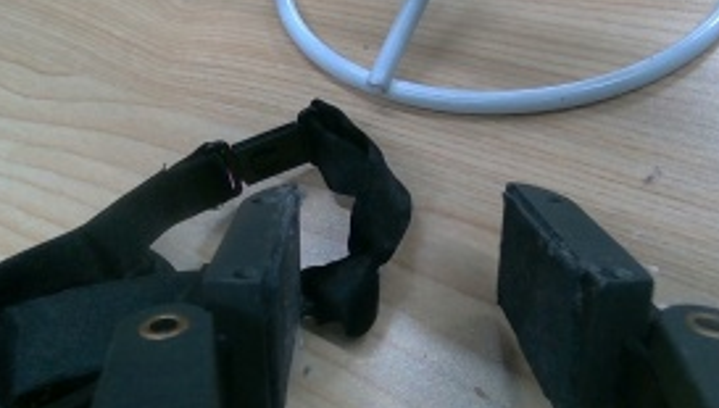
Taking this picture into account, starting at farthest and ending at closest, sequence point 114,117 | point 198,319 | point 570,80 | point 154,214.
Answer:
point 114,117 > point 570,80 > point 154,214 > point 198,319

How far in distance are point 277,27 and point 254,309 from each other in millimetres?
120

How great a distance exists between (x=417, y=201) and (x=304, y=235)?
0.027 metres

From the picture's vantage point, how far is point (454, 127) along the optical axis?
5.39 inches

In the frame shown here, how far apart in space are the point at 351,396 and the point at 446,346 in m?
0.020

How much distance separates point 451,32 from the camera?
0.156 metres

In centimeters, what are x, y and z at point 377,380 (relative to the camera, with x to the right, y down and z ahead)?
(0.3, 3.3, 10.7)

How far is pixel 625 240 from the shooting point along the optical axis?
0.373 ft

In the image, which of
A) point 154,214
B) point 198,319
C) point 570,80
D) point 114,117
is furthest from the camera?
point 114,117

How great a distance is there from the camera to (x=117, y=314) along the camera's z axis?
0.077 meters

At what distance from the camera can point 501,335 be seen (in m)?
0.108

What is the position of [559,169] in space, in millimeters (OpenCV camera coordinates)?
(44, -8, 126)

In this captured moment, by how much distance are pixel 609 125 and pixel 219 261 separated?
0.097 metres

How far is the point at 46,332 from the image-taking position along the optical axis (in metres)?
0.075

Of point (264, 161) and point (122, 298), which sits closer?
point (122, 298)

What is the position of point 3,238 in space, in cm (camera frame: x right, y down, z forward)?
(-9.1, 0.9, 14.4)

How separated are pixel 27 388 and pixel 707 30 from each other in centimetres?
15.3

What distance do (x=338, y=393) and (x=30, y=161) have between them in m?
0.112

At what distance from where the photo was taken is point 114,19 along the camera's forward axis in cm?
18.8

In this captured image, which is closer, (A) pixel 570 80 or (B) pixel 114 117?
(A) pixel 570 80

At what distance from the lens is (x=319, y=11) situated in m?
0.170

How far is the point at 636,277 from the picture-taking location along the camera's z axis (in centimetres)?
6.9

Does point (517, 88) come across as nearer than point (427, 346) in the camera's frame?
No
